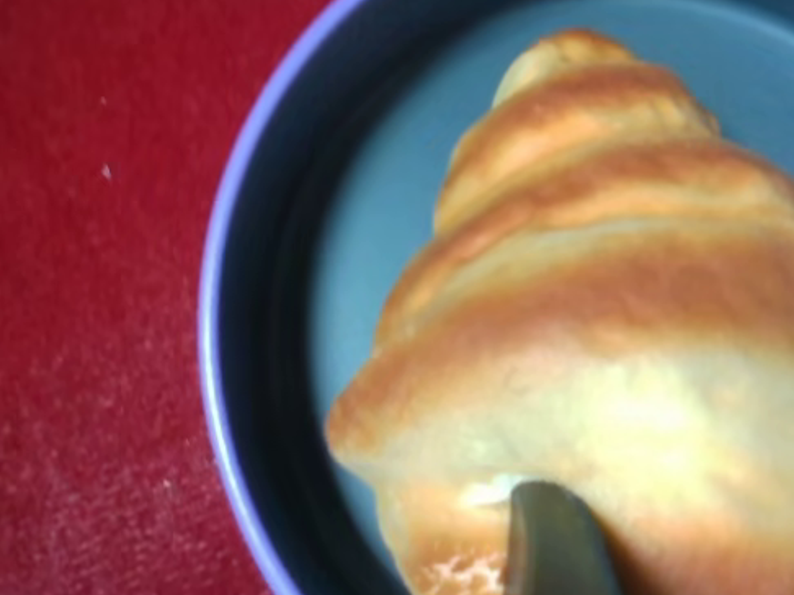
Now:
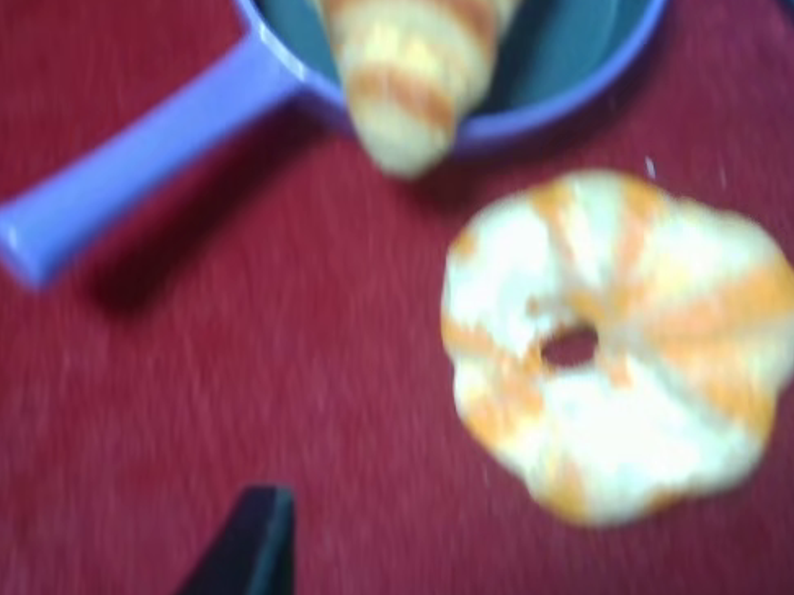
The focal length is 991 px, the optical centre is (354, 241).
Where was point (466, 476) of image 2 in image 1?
out of view
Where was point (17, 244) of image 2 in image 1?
out of view
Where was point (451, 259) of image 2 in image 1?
out of view
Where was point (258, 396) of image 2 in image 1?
out of view
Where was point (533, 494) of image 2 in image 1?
out of view
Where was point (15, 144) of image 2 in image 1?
out of view
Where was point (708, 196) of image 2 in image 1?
out of view
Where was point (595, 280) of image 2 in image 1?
out of view
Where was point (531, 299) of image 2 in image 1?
out of view
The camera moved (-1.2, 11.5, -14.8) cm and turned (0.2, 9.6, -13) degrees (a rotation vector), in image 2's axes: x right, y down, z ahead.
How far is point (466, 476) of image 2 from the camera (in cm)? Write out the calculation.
In image 1: out of view, so can't triangulate
Estimated depth: about 30.9 cm
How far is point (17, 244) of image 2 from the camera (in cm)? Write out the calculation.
In image 1: out of view, so can't triangulate
Estimated depth: about 24.7 cm
